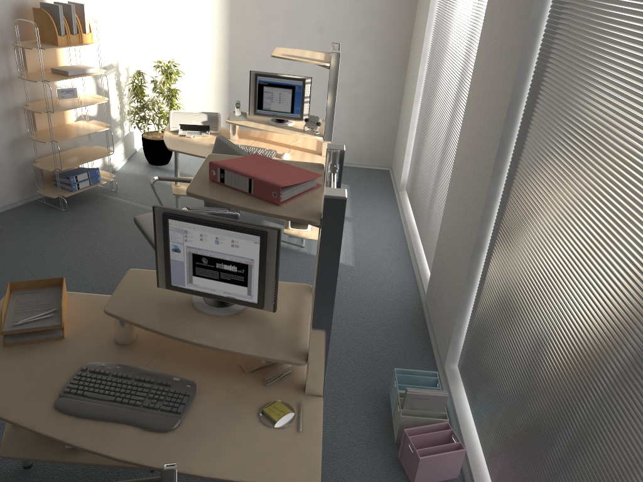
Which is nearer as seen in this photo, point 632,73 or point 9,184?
point 632,73

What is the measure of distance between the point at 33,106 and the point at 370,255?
3.07 metres

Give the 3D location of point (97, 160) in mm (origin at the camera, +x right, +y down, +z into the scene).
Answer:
(-2257, -807, 5615)

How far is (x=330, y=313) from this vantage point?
6.44 feet

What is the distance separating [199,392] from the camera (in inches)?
82.7

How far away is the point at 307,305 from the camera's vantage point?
2397 mm

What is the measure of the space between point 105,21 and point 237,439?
4.66 meters

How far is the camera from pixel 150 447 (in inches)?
73.1

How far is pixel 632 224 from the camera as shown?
1.67m

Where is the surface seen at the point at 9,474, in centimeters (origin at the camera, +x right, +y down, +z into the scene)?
(-143, 107, 255)

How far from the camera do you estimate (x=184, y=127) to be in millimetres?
4863

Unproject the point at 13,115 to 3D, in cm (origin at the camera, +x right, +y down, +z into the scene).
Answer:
(-259, -105, 468)

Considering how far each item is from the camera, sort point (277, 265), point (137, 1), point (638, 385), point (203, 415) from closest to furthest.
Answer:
point (638, 385), point (203, 415), point (277, 265), point (137, 1)

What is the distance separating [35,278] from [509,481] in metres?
3.34

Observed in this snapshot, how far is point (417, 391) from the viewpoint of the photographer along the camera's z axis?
2828 millimetres

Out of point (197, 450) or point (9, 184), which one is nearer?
point (197, 450)

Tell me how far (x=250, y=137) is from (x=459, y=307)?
99.9 inches

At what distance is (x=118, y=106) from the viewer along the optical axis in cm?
578

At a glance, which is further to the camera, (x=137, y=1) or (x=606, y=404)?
(x=137, y=1)

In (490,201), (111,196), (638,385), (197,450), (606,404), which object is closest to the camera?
(638,385)

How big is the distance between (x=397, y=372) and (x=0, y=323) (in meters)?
1.99

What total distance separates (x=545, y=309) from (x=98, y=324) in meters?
1.87

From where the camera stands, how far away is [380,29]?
19.4 feet
